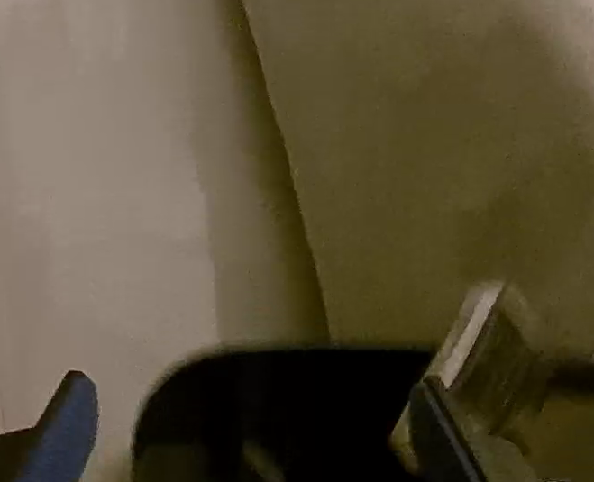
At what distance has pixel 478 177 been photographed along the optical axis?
34.4cm

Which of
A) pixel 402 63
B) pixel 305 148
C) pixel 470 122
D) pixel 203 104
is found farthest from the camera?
pixel 203 104

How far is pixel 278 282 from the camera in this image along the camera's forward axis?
2.040 feet

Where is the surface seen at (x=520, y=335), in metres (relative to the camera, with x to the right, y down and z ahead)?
(0.091, 0.038, 0.210)

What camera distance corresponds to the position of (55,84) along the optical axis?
0.635m

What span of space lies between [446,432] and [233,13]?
31.63 inches

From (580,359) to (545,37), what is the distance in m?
0.208

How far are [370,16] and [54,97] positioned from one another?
406mm

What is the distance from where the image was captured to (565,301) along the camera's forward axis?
11.16 inches

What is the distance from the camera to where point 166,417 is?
0.836 feet

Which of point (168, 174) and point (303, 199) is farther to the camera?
point (168, 174)

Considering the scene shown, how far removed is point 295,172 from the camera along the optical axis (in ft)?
1.856

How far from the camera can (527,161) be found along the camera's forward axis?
0.312 metres

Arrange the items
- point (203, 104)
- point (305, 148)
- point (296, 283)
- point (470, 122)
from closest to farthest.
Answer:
point (470, 122) → point (305, 148) → point (296, 283) → point (203, 104)

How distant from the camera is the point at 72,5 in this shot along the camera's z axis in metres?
0.702

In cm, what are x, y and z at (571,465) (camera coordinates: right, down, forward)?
(14.8, 11.8, 25.1)

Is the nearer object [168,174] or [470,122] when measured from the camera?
[470,122]

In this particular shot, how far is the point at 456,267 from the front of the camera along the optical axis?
35.5 centimetres

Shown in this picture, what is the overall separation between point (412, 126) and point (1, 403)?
0.442 meters

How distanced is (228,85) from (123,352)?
389 mm

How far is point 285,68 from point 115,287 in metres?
0.298

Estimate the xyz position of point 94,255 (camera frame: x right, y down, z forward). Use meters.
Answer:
(-0.214, 0.016, 0.560)

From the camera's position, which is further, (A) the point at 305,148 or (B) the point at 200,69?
(B) the point at 200,69
